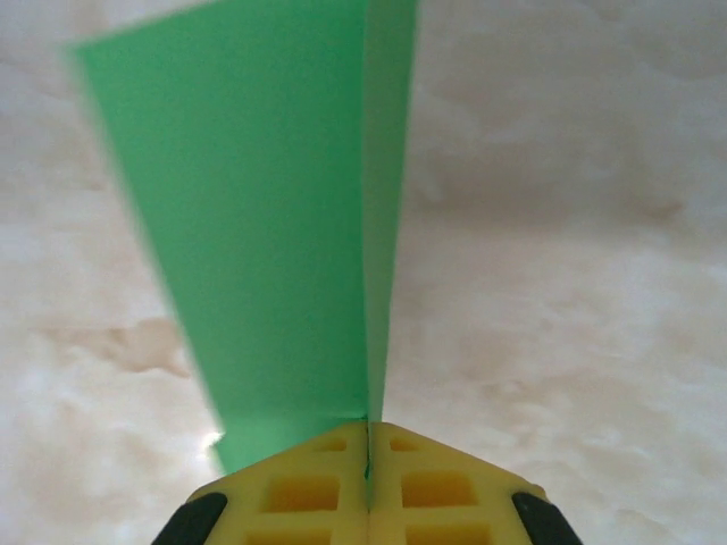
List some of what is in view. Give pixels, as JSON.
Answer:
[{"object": "paper plane", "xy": [284, 227]}]

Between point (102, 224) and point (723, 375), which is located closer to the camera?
point (723, 375)

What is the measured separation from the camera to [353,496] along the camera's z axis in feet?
0.208

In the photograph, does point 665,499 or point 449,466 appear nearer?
point 449,466

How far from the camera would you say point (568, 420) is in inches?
6.80

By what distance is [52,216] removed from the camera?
0.684ft

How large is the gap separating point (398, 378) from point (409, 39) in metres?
0.136

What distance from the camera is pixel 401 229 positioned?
17.7 centimetres

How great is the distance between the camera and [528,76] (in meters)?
0.164

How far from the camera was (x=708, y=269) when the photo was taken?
15.9 cm

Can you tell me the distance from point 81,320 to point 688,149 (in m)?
0.264

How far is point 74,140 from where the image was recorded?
0.202m

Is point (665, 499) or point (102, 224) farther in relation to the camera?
point (102, 224)

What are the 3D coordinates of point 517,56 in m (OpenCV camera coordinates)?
(0.057, -0.082, 0.164)

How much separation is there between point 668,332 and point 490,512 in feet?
0.463

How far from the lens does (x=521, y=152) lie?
167mm

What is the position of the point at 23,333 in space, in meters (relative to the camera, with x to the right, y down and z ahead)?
(-0.168, 0.028, 0.218)

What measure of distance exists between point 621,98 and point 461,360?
0.113m
